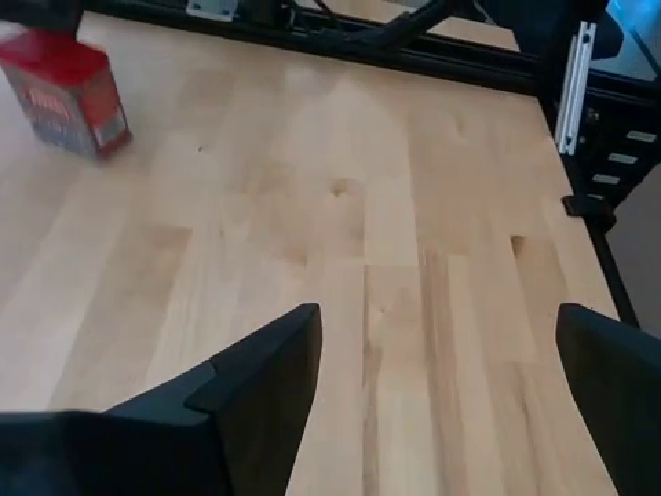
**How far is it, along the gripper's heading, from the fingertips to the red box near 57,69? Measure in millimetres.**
~241 millimetres

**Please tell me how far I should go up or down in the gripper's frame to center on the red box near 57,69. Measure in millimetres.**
up: 70 millimetres

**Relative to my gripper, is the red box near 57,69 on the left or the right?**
left

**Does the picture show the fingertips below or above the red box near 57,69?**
below

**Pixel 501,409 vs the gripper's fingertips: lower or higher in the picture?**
lower

